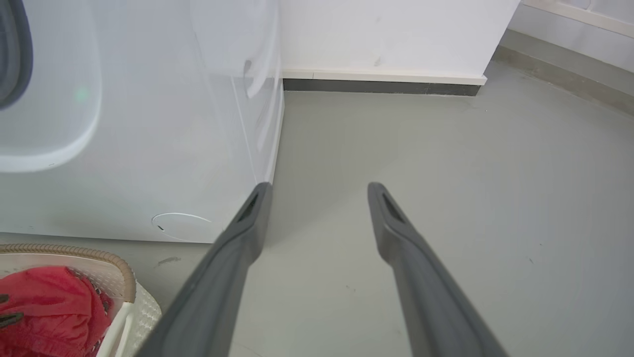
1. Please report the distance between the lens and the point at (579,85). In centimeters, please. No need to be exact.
Looks like 91 centimeters.
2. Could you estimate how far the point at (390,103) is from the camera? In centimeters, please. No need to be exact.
I'd say 83 centimeters.
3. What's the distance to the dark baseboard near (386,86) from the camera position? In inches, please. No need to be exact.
Roughly 34 inches.
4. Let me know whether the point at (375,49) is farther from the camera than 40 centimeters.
Yep
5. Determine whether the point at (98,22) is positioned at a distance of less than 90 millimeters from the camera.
Nope
